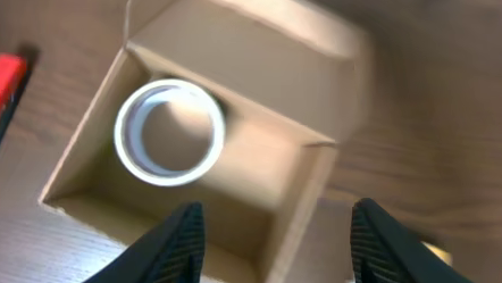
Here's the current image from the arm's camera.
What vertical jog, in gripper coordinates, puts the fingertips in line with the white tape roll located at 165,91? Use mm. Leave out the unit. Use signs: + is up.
-68
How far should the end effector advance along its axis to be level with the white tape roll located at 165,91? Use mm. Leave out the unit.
232
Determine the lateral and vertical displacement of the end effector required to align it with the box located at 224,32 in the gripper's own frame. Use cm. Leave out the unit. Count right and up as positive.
[-5.5, -2.8]
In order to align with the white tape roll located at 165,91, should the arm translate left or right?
left
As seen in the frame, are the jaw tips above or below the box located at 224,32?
below
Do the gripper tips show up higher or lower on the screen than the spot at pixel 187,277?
higher
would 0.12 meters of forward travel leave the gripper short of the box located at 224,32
yes
